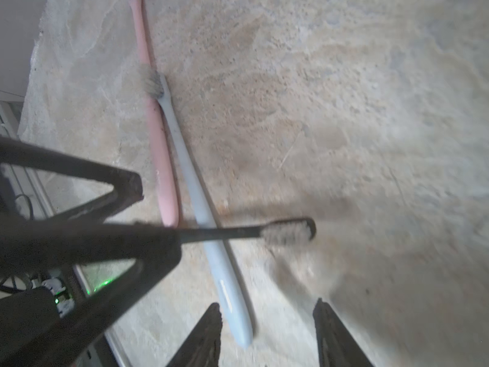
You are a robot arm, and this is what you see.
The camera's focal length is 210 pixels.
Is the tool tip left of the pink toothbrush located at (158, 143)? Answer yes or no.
no

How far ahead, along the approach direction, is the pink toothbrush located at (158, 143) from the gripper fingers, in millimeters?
95

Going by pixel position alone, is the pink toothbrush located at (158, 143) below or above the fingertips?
above

